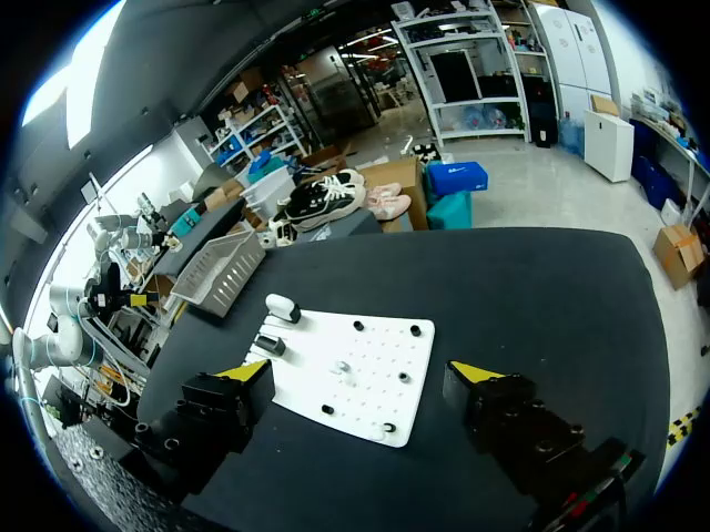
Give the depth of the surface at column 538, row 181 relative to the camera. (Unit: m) Maybe 1.434 m.
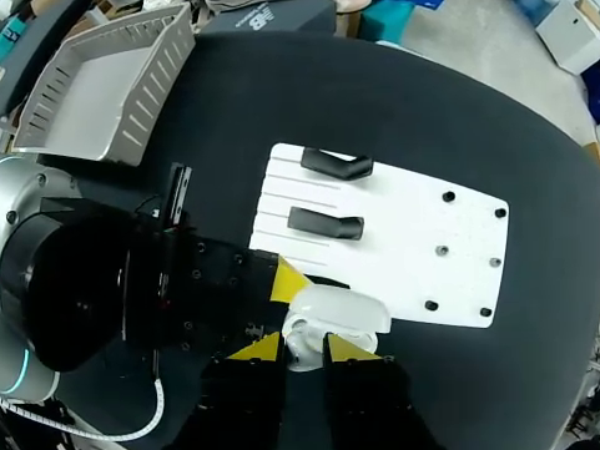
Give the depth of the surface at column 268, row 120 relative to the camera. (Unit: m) Maybe 0.290 m.
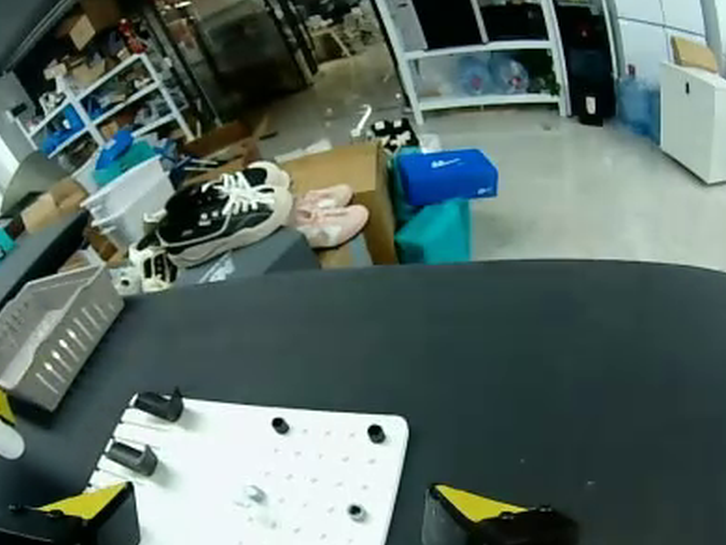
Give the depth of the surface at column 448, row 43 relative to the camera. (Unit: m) Maybe 2.487 m.
